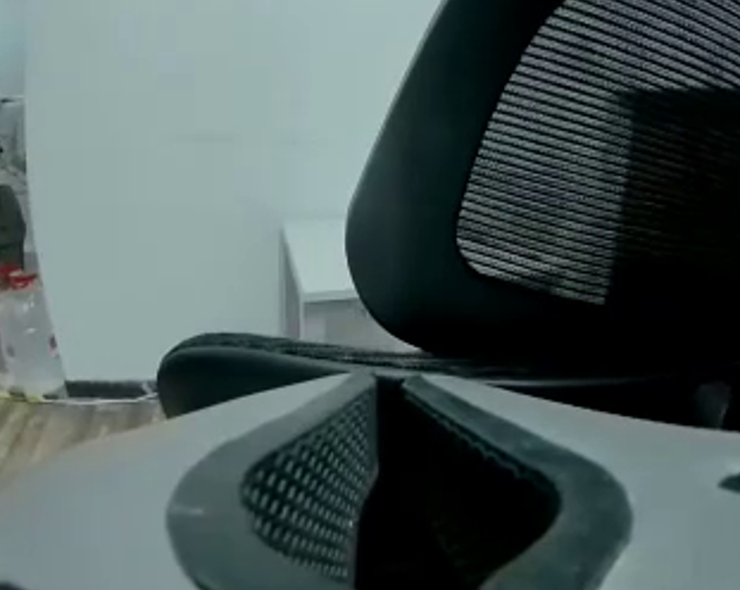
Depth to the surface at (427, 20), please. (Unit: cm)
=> Close to 112.4 cm.
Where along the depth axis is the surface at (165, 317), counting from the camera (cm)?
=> 135.6 cm from the camera.
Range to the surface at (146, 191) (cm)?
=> It's roughly 112.9 cm from the lens.
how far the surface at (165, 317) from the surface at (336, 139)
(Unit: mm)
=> Best guess: 972 mm.
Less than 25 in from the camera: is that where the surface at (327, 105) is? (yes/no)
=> no
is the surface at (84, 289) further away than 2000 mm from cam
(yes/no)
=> no
